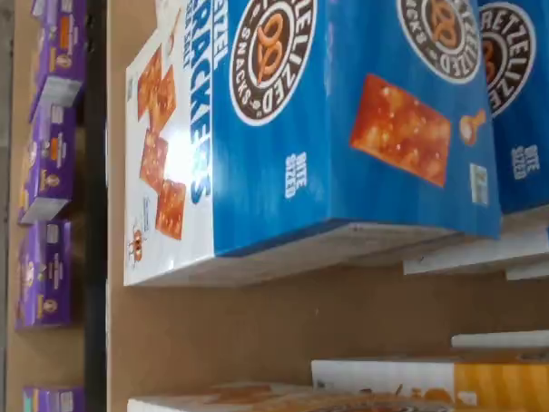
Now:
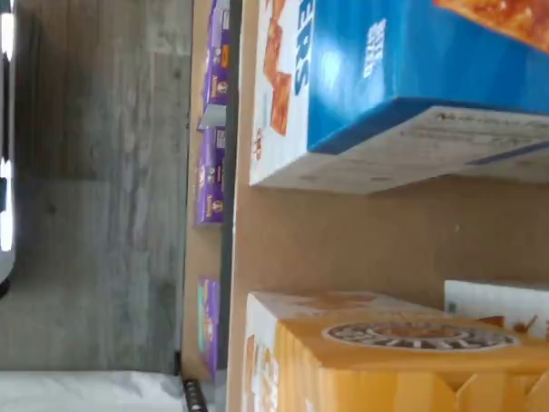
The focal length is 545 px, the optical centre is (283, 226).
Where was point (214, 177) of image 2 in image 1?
[45, 274]
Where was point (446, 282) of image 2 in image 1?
[313, 362]
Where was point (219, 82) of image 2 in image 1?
[48, 175]
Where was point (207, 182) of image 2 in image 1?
[37, 281]
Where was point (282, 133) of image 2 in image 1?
[176, 237]
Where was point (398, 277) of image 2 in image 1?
[272, 363]
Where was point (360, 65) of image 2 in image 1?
[280, 187]
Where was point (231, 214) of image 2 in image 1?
[103, 317]
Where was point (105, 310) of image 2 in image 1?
out of view
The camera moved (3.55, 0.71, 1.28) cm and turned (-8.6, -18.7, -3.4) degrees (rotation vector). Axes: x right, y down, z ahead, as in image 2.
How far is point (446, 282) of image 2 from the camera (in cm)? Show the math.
Same point in image 1: (313, 362)
Lens distortion: small
Corrected for the turn = (313, 362) rotated by (8.6, 18.7, 3.4) degrees = (492, 291)
Shift in x = 492 - 446 = 46 px
Pixels from centre = 492 - 283 = 209 px
Depth = (focal length · move right - pixels from centre · move ahead) / shift = (545 · 3.55 - 209 · 1.28) / 46 = (1934.75 - 267.52) / 46 = 1667.23 / 46 = 36.2 cm
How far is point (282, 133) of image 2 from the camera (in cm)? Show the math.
Same point in image 1: (176, 237)
Lens distortion: small
Corrected for the turn = (176, 237) rotated by (8.6, 18.7, 3.4) degrees = (358, 153)
Shift in x = 358 - 282 = 76 px
Pixels from centre = 358 - 283 = 75 px
Depth = (focal length · move right - pixels from centre · move ahead) / shift = (545 · 3.55 - 75 · 1.28) / 76 = (1934.75 - 96) / 76 = 1838.75 / 76 = 24.2 cm
